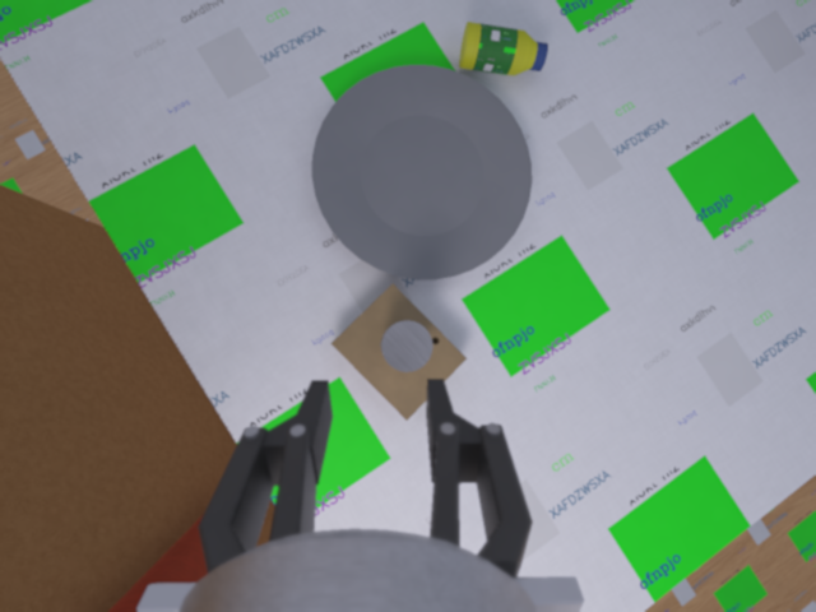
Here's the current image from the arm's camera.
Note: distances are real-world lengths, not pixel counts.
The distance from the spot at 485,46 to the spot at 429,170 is 15.3 cm.
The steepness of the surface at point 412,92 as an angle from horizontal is 14°.
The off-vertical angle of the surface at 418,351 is 90°.
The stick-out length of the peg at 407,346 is 6.8 cm.
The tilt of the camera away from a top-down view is 7°.
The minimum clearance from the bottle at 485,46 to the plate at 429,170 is 0.8 cm.
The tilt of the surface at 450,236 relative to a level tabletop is 16°.
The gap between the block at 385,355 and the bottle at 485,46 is 28.3 cm.
